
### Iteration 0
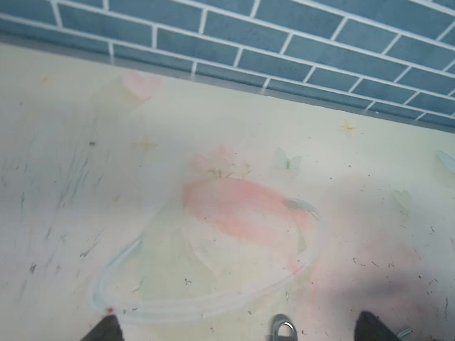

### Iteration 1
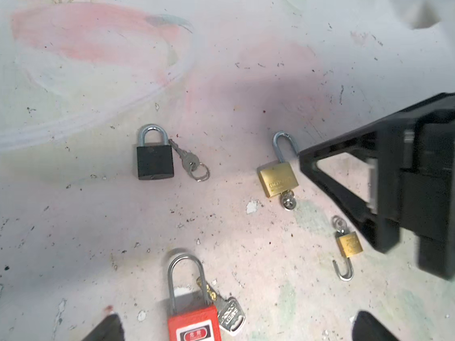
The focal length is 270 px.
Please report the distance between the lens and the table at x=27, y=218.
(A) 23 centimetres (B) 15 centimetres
(A)
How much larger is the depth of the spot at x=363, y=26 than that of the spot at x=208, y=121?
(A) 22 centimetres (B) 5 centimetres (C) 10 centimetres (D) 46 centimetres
(C)
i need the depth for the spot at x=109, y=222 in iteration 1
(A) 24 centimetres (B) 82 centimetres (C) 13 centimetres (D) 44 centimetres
(A)
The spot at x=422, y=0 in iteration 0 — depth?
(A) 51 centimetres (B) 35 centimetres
(B)
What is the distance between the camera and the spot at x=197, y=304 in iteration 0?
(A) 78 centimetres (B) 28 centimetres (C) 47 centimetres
(B)
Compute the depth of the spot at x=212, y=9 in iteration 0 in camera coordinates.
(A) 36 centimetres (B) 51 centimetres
(A)
